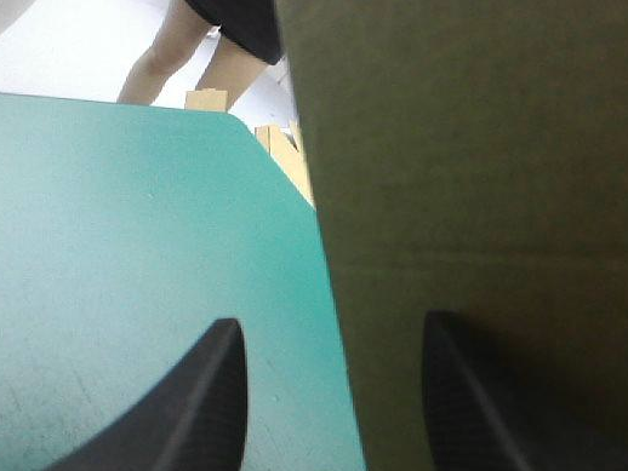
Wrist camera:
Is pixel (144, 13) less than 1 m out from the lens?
no

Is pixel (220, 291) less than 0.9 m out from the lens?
yes

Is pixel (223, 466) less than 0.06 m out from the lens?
no

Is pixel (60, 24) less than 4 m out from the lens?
yes

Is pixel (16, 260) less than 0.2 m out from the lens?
no

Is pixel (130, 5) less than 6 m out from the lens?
yes

